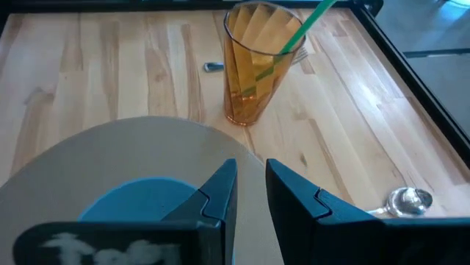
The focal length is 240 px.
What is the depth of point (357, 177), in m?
0.354
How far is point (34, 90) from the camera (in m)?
0.360
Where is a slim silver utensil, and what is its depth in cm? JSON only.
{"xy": [214, 66], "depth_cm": 42.8}
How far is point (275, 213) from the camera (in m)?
0.092
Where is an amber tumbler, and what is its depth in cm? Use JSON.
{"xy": [261, 25], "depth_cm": 29.3}
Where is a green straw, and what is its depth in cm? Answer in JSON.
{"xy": [302, 32], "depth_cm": 24.1}
